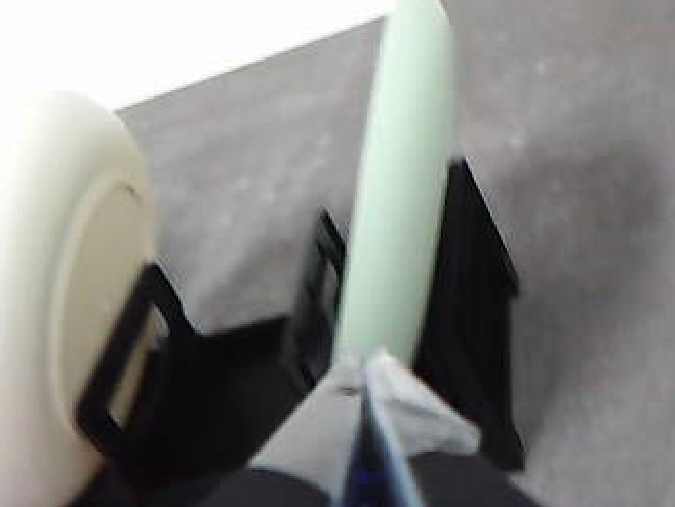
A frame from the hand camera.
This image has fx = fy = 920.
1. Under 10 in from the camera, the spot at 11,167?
No
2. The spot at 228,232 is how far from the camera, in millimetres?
638
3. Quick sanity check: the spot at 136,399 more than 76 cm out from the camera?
No
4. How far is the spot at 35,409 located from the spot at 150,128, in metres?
0.505
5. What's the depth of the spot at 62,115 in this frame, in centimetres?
39.6
